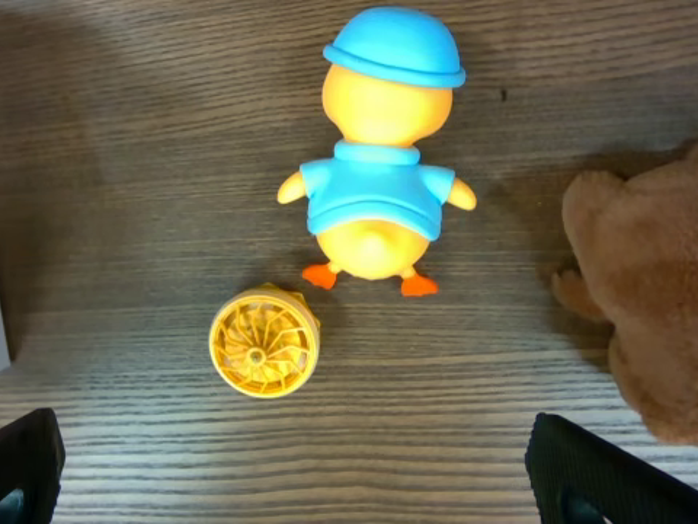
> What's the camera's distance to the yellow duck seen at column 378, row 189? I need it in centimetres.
Around 18 cm.
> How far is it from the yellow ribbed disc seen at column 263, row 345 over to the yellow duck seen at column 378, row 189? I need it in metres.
Around 0.09 m.
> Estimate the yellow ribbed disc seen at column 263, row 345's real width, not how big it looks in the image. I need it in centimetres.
Around 5 cm.
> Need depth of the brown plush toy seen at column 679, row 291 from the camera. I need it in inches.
Around 6 in.
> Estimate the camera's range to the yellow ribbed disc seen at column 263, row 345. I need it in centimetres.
Around 22 cm.
